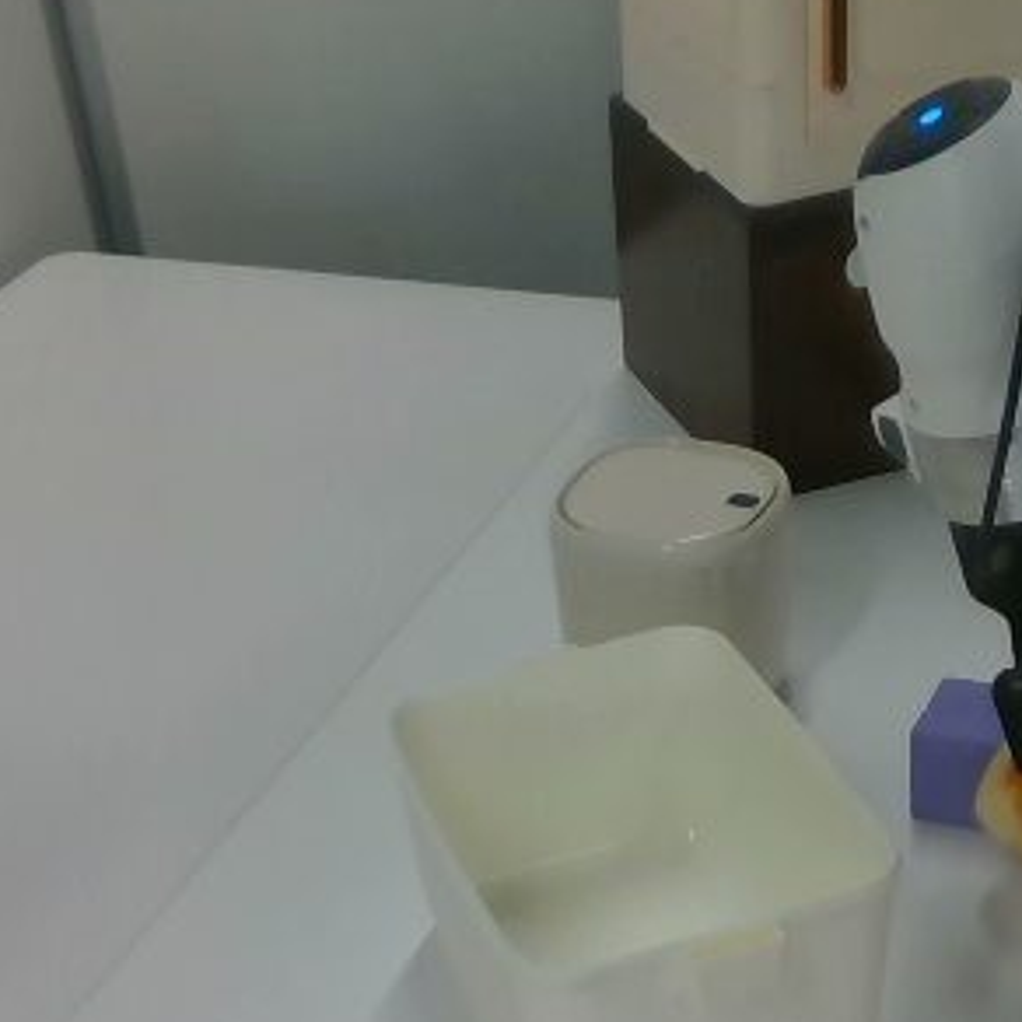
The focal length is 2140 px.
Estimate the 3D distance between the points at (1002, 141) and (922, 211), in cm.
4.2
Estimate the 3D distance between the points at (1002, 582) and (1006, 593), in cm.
0.6
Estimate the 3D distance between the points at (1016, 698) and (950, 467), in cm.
11.6
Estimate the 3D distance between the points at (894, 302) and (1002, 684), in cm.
19.1
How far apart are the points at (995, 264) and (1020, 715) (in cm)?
22.1
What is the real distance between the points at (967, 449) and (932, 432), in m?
0.019
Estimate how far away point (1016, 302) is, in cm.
90.2
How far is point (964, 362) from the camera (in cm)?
92.0
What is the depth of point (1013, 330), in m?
0.909
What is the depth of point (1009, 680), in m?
1.000
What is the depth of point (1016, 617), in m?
1.007
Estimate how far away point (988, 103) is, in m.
0.878
